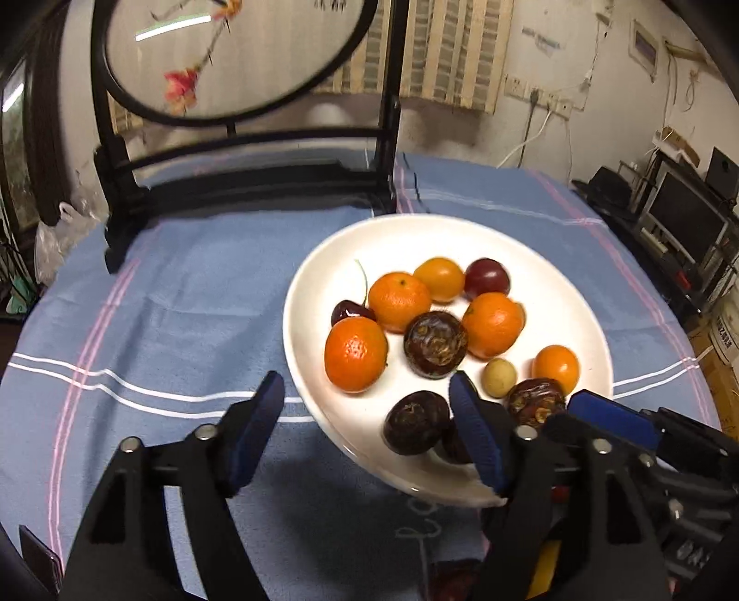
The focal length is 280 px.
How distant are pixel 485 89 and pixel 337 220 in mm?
758

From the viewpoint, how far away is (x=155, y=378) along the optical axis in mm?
161

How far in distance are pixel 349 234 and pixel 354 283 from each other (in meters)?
0.045

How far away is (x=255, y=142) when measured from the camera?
248mm

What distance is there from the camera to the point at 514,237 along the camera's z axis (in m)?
0.329

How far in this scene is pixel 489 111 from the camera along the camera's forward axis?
67.2 cm

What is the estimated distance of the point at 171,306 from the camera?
0.681 ft

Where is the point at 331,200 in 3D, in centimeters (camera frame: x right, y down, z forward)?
(-4.4, -13.4, 34.9)

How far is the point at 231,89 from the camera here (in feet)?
0.662

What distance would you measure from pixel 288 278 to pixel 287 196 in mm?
115

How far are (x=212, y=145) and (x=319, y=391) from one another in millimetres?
275

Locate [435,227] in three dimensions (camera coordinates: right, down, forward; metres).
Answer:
(0.069, -0.075, 0.268)

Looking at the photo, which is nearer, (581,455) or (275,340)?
(581,455)

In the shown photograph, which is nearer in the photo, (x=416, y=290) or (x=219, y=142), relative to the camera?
(x=416, y=290)

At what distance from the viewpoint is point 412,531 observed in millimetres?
116

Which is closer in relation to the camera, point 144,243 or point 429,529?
point 429,529

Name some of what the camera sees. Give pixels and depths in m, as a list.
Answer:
- white plate [577,296]: 0.211 m
- blue cloth [184,296]: 0.218 m
- orange [355,353]: 0.145 m

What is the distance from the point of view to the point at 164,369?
16.8cm
